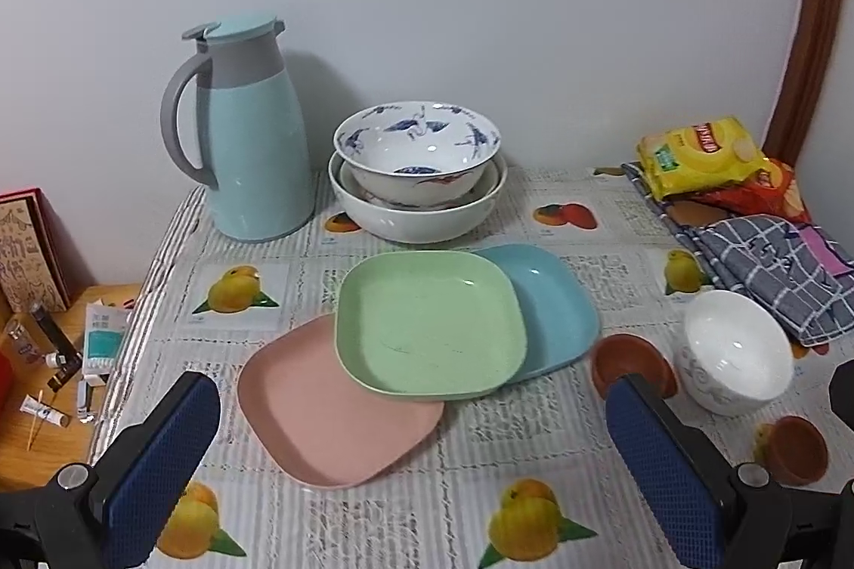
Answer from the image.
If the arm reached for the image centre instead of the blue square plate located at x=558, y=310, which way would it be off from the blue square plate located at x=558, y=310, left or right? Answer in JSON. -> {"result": "left"}
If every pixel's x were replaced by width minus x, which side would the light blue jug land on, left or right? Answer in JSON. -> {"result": "right"}
